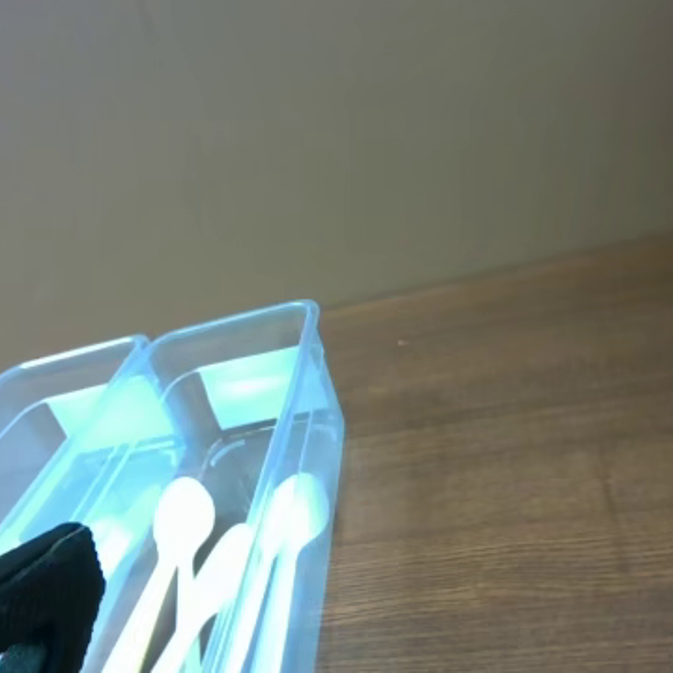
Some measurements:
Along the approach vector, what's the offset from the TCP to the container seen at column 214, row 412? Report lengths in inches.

Approximately 13.0in.

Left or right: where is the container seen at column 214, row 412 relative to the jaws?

Left.

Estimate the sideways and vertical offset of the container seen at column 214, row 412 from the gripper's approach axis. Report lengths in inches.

Left: 5.6in, down: 7.1in.

